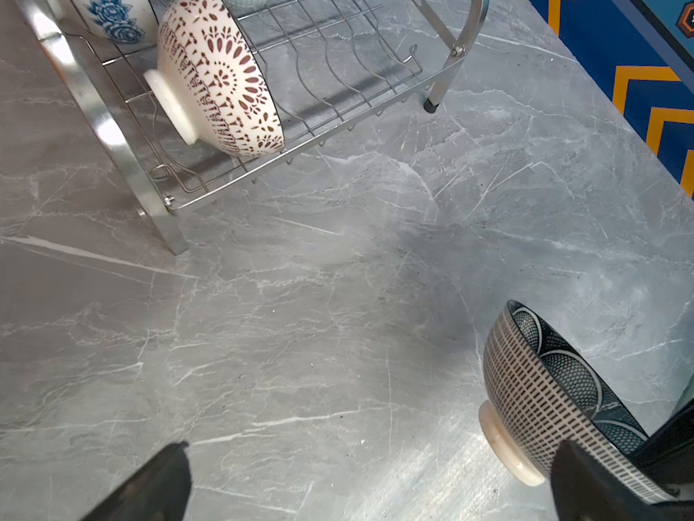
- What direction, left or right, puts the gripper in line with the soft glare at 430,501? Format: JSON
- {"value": "right"}
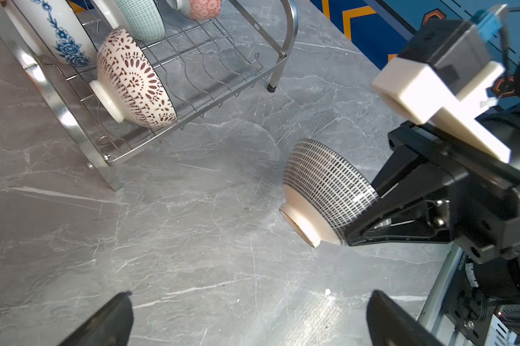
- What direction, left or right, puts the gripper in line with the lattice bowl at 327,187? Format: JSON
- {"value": "right"}
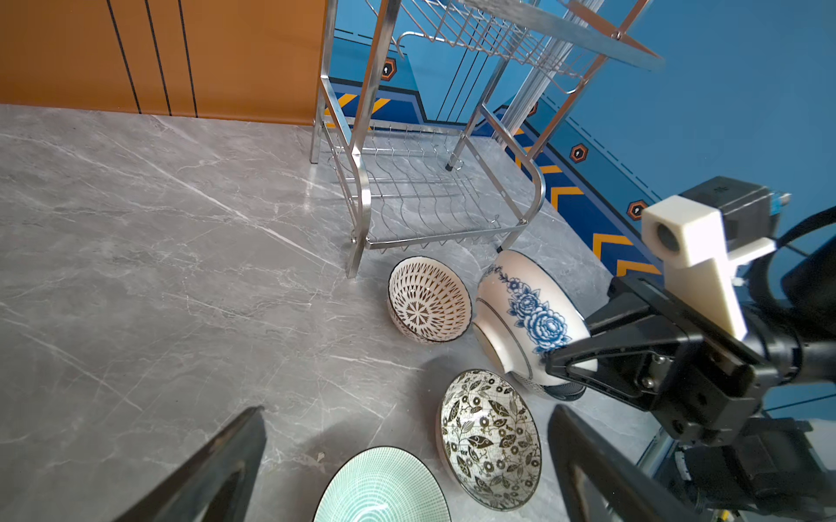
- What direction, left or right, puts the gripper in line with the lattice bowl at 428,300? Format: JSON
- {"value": "right"}
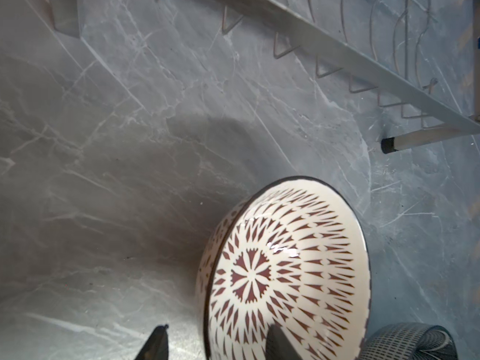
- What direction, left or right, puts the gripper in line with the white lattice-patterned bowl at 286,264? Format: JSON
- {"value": "right"}
